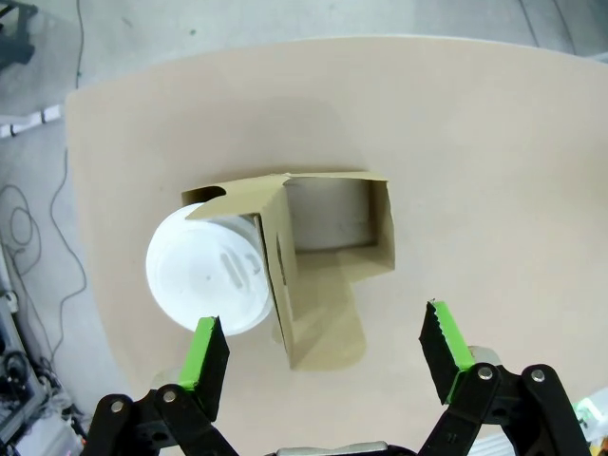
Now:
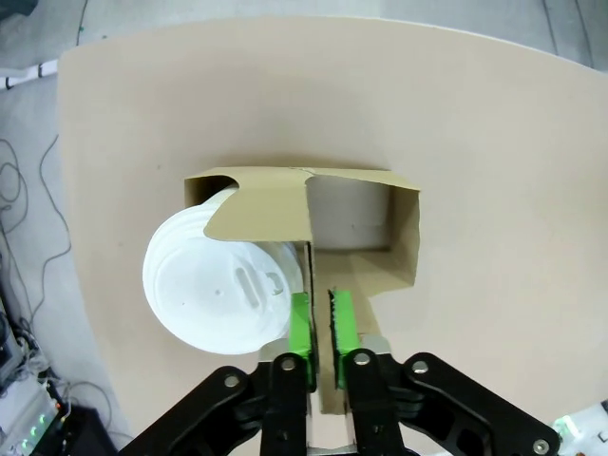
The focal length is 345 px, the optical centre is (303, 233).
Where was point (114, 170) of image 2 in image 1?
[122, 195]
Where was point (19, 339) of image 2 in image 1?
[41, 378]
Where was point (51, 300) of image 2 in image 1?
[71, 338]
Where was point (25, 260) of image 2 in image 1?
[42, 301]
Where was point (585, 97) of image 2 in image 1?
[549, 79]
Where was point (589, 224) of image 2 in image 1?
[572, 200]
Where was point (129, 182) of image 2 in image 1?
[136, 205]
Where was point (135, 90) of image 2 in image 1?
[135, 123]
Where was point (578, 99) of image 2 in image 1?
[541, 82]
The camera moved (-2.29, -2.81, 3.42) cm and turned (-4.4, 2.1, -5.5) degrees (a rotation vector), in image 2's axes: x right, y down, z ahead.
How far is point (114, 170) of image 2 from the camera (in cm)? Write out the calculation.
In image 1: (122, 195)
Lens distortion: too large to triangulate
Estimated depth ≈ 32.9 cm
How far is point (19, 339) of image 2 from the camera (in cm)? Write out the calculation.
In image 1: (41, 378)
Lens distortion: too large to triangulate
Estimated depth ≈ 136.7 cm
